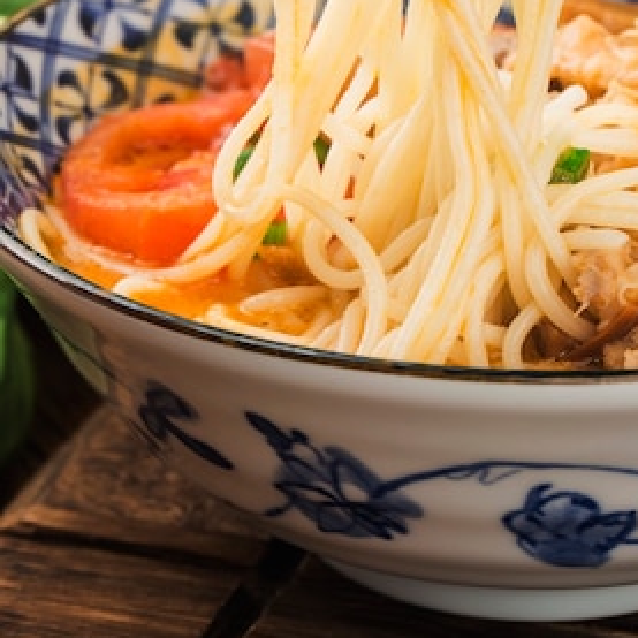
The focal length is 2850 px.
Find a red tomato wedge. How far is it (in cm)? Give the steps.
Location: (148, 176)
Endpoints: (79, 233), (247, 88)
Size in the image = sqrt((247 - 79)^2 + (233 - 88)^2) = 222 px
True size ≈ 4.6 cm
Distance from the camera = focal length * true size / size in the image = 2850 * 4.6 / 222 = 59.1 cm
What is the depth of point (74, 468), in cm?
58.3
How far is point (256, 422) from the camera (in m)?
0.49
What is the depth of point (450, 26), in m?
0.53
